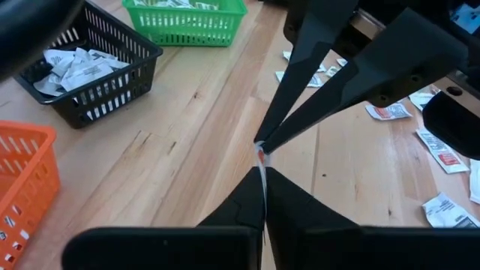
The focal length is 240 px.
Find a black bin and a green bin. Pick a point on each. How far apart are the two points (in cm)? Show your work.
Black bin: at (97, 32), depth ~ 29.0 cm
Green bin: at (174, 26), depth ~ 31.4 cm
Difference in the image plane ~ 8.7 cm
Depth difference = 31.4 - 29.0 = 2.4 cm
Total distance = sqrt(difference in the image plane**2 + depth difference**2) = sqrt(8.7**2 + 2.4**2) = 9.0 cm
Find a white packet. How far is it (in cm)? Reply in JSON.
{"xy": [445, 157], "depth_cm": 28.6}
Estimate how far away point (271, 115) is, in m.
0.104
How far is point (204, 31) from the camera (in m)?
0.330
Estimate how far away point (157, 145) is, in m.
0.233
